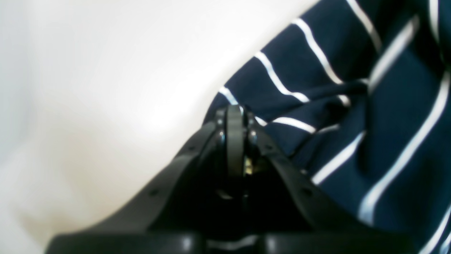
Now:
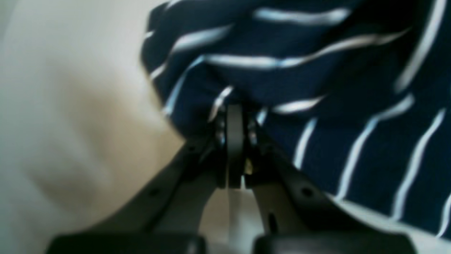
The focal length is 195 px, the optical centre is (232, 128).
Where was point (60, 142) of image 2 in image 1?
out of view
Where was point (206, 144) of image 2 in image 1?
on the gripper
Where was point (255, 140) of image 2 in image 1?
on the gripper
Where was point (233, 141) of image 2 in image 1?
moved
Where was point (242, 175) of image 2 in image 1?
on the gripper
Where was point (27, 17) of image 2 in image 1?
out of view
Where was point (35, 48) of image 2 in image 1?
out of view
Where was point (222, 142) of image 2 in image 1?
on the gripper
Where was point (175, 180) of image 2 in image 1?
on the gripper
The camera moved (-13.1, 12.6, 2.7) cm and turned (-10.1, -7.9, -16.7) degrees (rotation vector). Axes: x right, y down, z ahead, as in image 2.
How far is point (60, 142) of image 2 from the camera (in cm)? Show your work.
Same point in image 1: out of view, so can't triangulate
Estimated depth ≈ 15.2 cm
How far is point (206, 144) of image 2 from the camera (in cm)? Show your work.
Same point in image 1: it moves with the camera, so can't triangulate
Estimated depth ≈ 8.8 cm
